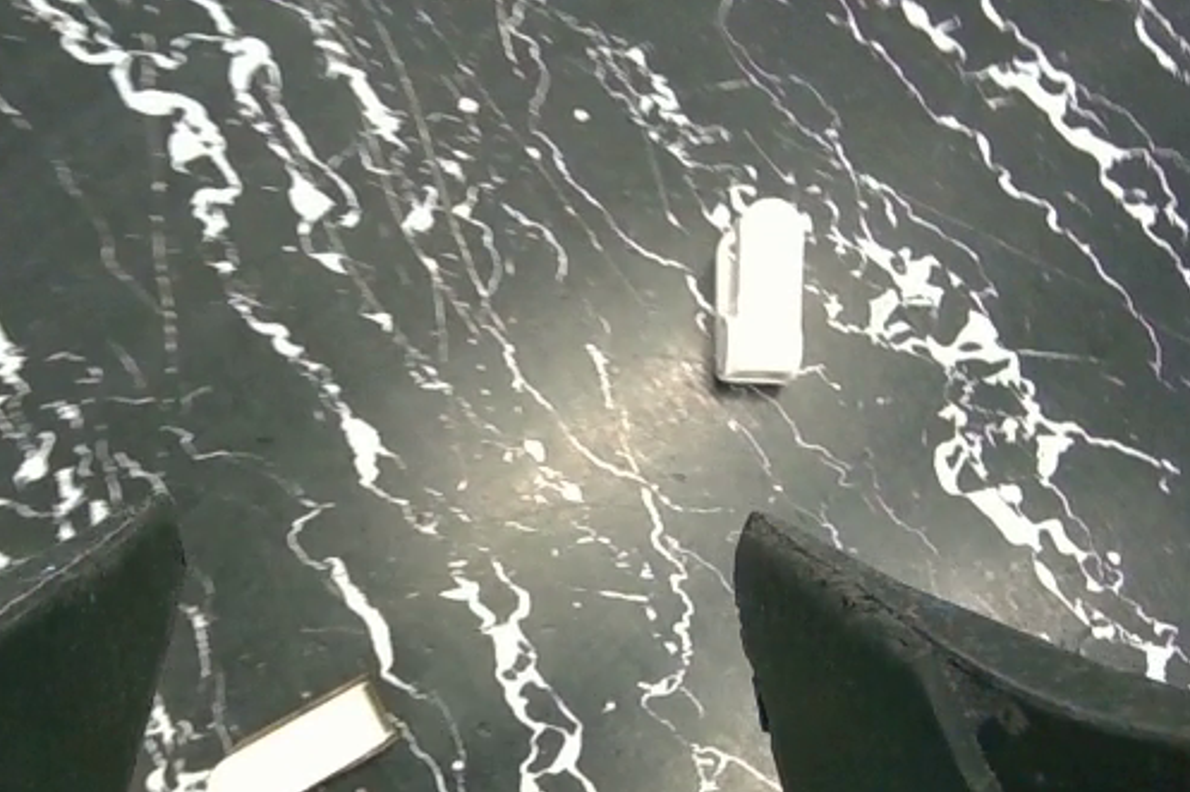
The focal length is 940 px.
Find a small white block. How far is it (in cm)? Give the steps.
Pixel: (760, 254)
Endpoints: (756, 384), (764, 200)
Apparent size = sqrt((764 - 756)**2 + (384 - 200)**2) = 184 px
Real size ~ 6.8 cm
Distance from the camera = focal length * real size / apparent size = 940 * 6.8 / 184 = 34.7 cm
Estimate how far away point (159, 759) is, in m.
0.359
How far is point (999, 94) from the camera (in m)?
0.393
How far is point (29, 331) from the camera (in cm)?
39.7
